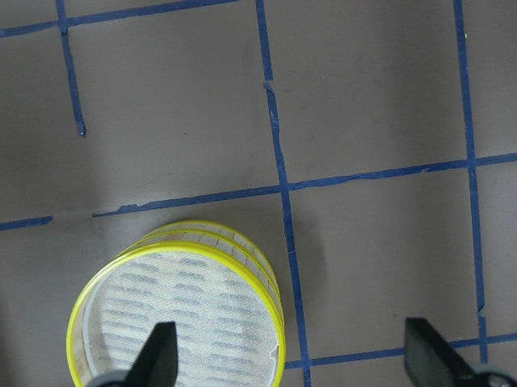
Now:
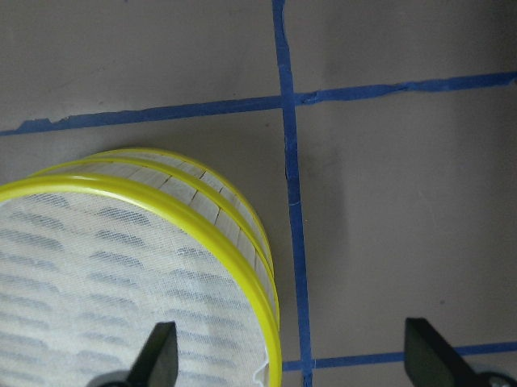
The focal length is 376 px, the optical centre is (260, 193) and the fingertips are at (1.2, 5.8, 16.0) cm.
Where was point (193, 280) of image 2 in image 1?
[232, 299]
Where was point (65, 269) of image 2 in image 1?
[158, 295]
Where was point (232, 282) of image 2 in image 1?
[255, 299]
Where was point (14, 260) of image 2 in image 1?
[129, 291]
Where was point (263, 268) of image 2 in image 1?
[273, 292]
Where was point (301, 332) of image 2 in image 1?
[301, 339]
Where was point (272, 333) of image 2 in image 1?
[280, 329]
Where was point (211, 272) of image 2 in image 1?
[243, 293]
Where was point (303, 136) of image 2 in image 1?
[294, 209]
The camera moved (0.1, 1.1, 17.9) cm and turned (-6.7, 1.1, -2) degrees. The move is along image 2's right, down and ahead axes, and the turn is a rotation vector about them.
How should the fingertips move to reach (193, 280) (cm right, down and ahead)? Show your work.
Match in image 1: (232, 299)
Lens distortion: small
With the camera's turn undone = (232, 299) rotated by (6.7, -1.1, 2) degrees = (223, 252)
Shift in x = 223 - 193 = 30 px
Pixels from centre = 223 - 260 = -37 px
Depth = (focal length * move right - pixels from centre * move ahead) / shift = (376 * 0.1 - (-37) * 17.9) / 30 = (37.6 - (-662.3)) / 30 = 699.9 / 30 = 23.3 cm
Right of the camera = (x - centre x) * depth / focal length = (193 - 260) * 23.3 / 376 = -4.2 cm
Down from the camera = (y - centre y) * depth / focal length = (280 - 193) * 23.3 / 376 = 5.4 cm
From the fingertips = (right, down, depth) - fingertips = (-4.2, 5.4, 23.3) - (1.2, 5.8, 16.0) = (-5.4, -0.4, 7.3) cm
Between the fingers? no
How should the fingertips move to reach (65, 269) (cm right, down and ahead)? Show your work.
Match in image 1: (158, 295)
Lens distortion: small
With the camera's turn undone = (158, 295) rotated by (6.7, -1.1, 2) degrees = (150, 246)
Shift in x = 150 - 65 = 85 px
Pixels from centre = 150 - 260 = -110 px
Depth = (focal length * move right - pixels from centre * move ahead) / shift = (376 * 0.1 - (-110) * 17.9) / 85 = (37.6 - (-1969)) / 85 = 2006.6 / 85 = 23.6 cm
Right of the camera = (x - centre x) * depth / focal length = (65 - 260) * 23.6 / 376 = -12.2 cm
Down from the camera = (y - centre y) * depth / focal length = (269 - 193) * 23.6 / 376 = 4.8 cm
From the fingertips = (right, down, depth) - fingertips = (-12.2, 4.8, 23.6) - (1.2, 5.8, 16.0) = (-13.4, -1.0, 7.6) cm
Between the fingers? no
